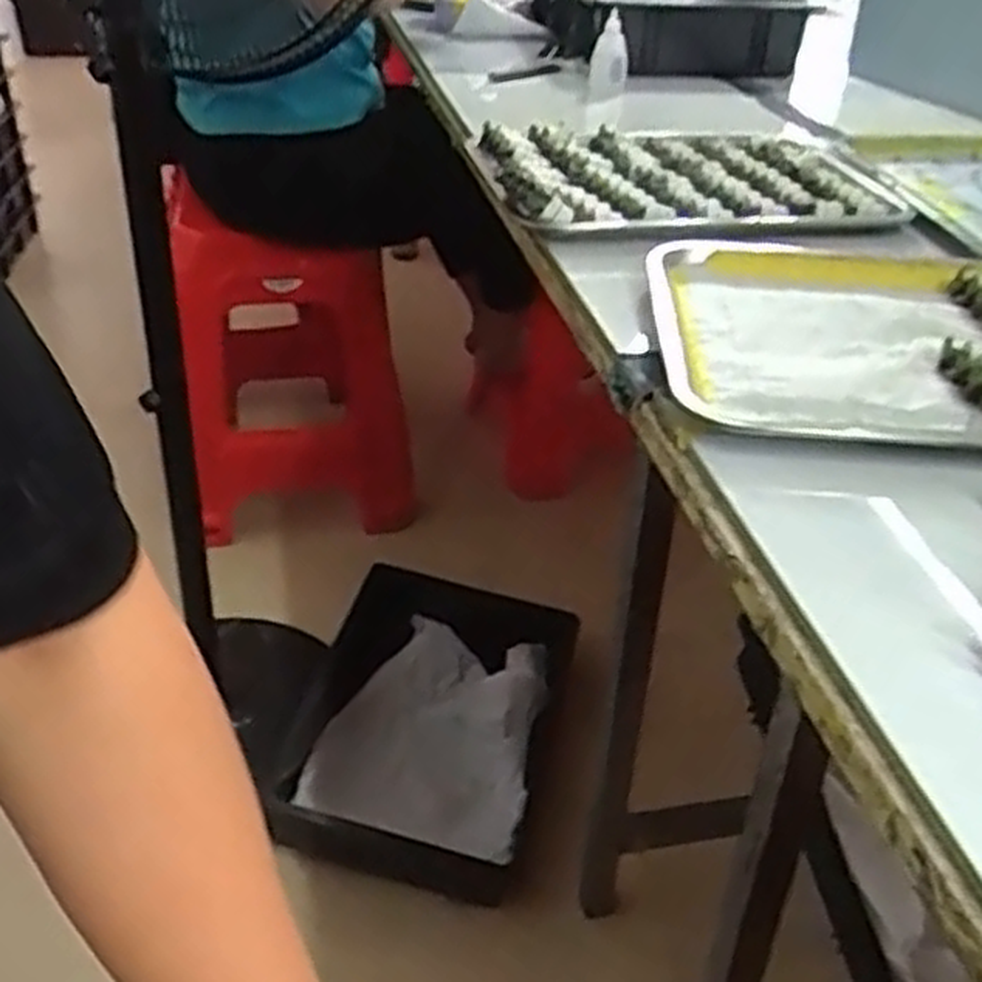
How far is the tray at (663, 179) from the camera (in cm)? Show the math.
Edge pixels: (491, 188), (911, 208)
True span ≈ 38.2 cm
Span in the image = √((911 − 491)² + (208 − 188)²) = 420 px
Focal length ≈ 1020 px
Distance = focal length × true span / span in the image = 1020 × 38.2 / 420 = 92.8 cm
